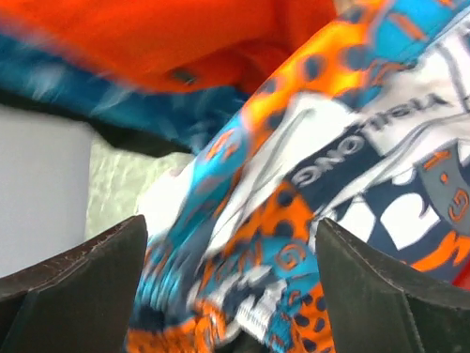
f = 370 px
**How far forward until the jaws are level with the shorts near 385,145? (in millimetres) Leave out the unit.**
53

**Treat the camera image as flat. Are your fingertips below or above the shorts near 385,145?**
below

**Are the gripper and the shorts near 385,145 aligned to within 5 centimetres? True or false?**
false

